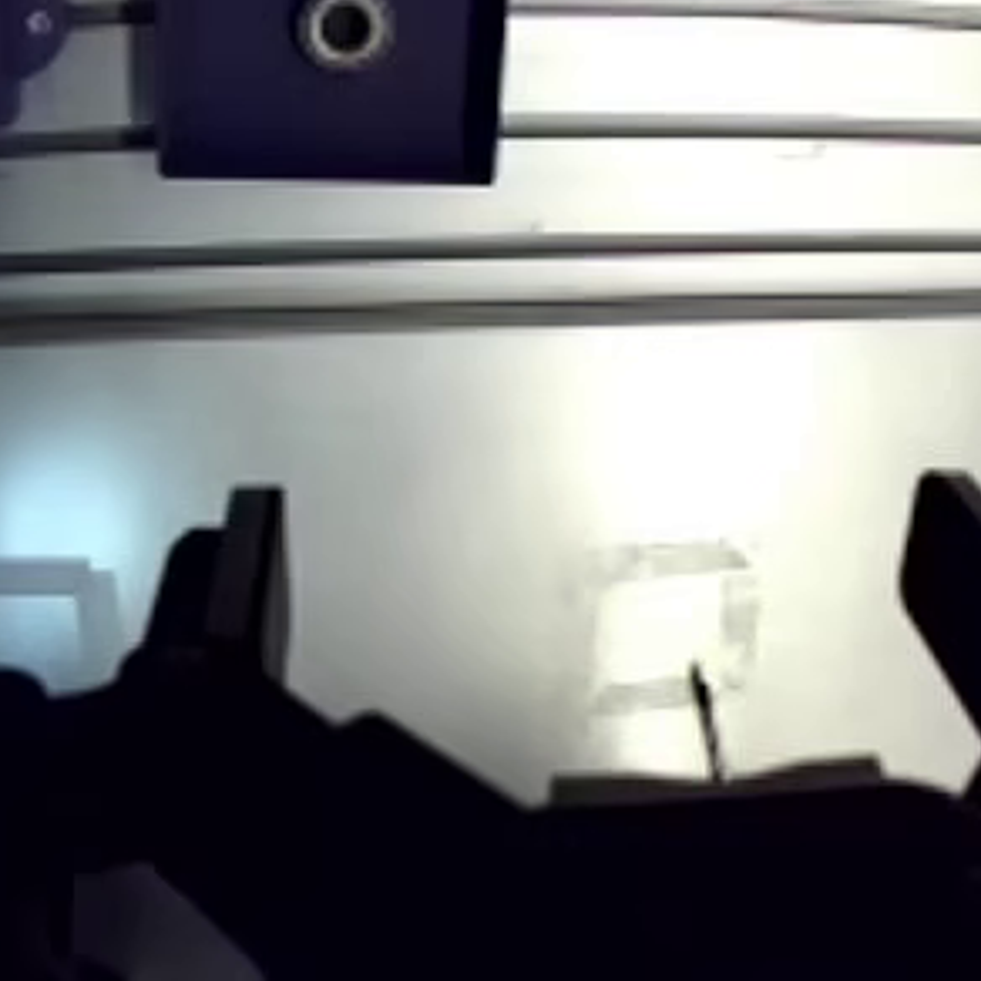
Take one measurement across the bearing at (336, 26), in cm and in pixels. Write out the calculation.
Real size: about 3.4 cm
Edges: (297, 26), (391, 26)
Apparent size = 391 - 297 = 94 px
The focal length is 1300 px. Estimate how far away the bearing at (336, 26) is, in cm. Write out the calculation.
Depth = focal length * real size / apparent size = 1300 * 3.4 / 94 = 47.0 cm
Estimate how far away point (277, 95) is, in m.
0.483
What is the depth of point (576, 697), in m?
0.602
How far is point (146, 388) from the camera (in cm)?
52.5
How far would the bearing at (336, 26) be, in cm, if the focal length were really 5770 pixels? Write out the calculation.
Depth = focal length * real size / apparent size = 5770 * 3.4 / 94 = 208.7 cm
